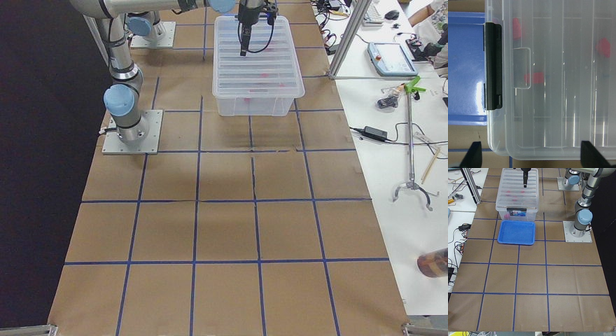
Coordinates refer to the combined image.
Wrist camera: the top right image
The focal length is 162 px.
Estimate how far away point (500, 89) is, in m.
0.34
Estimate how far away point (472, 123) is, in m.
0.50
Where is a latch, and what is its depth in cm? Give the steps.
Pixel: (493, 67)
Edges: (493, 23), (493, 109)
Size in pixels = 109 − 23 = 86 px
True size ≈ 17.7 cm
Depth = focal length × true size / size in pixels = 162 × 17.7 / 86 = 33.3 cm
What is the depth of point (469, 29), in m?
0.49
